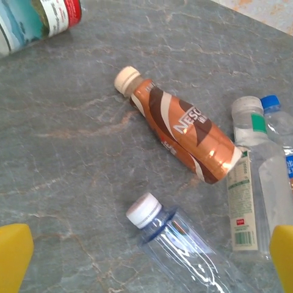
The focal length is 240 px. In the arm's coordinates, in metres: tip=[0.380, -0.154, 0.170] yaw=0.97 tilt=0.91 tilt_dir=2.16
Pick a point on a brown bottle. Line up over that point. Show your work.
Brown bottle: at (181, 125)
Where the gripper would land: (82, 239)
Error right in the picture: about 0.083 m
Error up in the picture: about 0.110 m
Picture right, in the arm's axes = (cos(yaw), sin(yaw)) = (cos(0.97), sin(0.97)) = (0.565, 0.825)
Picture up, in the arm's axes = (-sin(yaw), cos(yaw)) = (-0.825, 0.565)
Move = error right * picture right + error up * picture up = 0.083 * (0.565, 0.825) + 0.110 * (-0.825, 0.565) = (-0.044, 0.131) m
New position = tip + move = (0.380, -0.154) + (-0.044, 0.131) = (0.336, -0.023) m
Distance to move = sqrt((-0.044)^2 + 0.131^2) = 0.138 m
Lined up before moving (within 0.02 m)? 0.138 >= 0.02, so no
